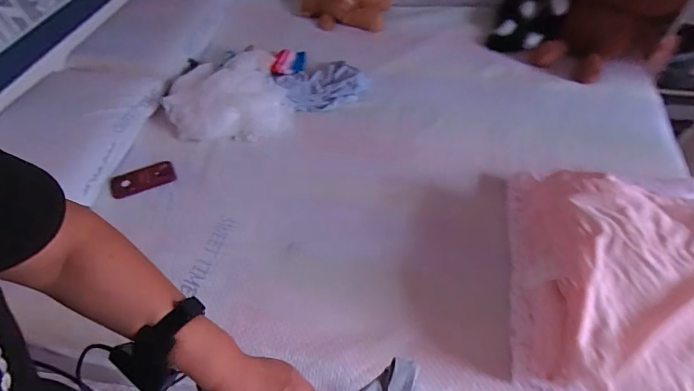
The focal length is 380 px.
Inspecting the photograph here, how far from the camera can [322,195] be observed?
1209 mm

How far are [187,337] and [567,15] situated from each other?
163.0 cm

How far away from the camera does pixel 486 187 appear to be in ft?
3.525

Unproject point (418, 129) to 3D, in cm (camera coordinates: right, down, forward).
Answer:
(24.2, -22.3, 128.4)

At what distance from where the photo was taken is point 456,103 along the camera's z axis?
1328 millimetres

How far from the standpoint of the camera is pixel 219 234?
1.047m

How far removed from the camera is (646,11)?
1.336 meters

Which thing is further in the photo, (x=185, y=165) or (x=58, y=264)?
(x=185, y=165)

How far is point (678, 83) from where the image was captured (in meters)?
1.533

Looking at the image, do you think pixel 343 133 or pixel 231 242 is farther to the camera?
pixel 343 133

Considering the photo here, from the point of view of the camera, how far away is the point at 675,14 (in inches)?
52.43

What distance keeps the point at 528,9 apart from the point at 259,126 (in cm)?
109.8

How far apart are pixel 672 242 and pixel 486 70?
982 millimetres

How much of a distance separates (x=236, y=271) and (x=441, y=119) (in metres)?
0.805

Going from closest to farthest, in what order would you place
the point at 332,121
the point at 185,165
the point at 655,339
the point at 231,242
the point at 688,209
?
the point at 655,339 → the point at 688,209 → the point at 231,242 → the point at 185,165 → the point at 332,121

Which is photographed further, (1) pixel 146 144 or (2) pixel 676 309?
(1) pixel 146 144

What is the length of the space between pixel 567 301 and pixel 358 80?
1.025 meters

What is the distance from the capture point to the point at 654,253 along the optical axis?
27.66 inches

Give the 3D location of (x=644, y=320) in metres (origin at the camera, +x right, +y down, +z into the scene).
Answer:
(0.493, 0.207, 0.628)

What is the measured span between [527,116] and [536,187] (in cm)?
42.7

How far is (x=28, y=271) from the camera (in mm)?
364

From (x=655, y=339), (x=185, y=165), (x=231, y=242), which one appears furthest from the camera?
(x=185, y=165)

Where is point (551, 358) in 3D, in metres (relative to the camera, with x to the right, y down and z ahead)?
(0.358, 0.286, 0.665)
